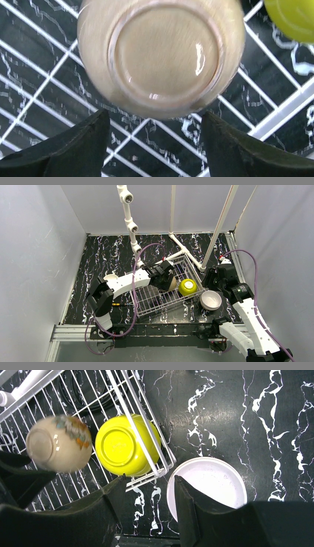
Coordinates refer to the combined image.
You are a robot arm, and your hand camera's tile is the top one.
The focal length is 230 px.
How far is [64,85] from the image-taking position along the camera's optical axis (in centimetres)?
23.0

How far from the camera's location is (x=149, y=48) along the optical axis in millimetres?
112

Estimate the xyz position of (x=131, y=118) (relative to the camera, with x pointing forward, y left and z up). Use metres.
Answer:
(0.248, 0.028, -0.033)

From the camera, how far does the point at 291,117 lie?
257mm

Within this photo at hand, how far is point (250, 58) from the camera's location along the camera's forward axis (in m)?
0.228

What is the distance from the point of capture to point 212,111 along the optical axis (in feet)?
0.819

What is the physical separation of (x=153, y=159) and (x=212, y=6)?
0.682ft

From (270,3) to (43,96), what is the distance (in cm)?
22.1

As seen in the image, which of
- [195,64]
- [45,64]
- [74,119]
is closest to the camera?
[195,64]

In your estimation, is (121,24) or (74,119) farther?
(74,119)

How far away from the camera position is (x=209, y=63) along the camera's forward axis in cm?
11.5

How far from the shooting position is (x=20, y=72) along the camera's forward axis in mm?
223

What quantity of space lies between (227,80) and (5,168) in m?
0.109

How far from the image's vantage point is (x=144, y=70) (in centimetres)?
11.6

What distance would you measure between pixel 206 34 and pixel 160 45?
0.075 feet

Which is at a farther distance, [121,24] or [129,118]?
[129,118]

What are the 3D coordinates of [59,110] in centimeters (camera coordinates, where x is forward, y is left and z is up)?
(24.1, 10.3, -2.3)

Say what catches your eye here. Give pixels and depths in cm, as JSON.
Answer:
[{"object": "tan bowl", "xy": [163, 49], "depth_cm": 11.2}]
